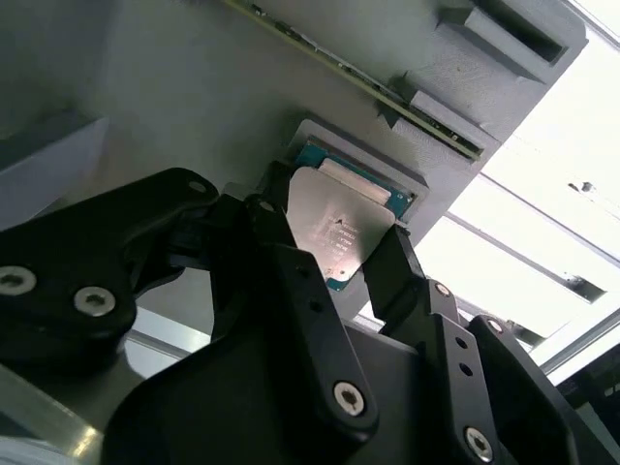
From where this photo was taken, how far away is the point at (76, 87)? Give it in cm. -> 14.6 cm.
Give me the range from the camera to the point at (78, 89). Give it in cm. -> 14.7 cm.
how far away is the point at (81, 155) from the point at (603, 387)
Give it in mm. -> 1543 mm.
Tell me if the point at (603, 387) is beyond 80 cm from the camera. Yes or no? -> Yes.
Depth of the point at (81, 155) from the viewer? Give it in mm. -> 147 mm.
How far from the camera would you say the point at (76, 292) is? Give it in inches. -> 2.4 in.
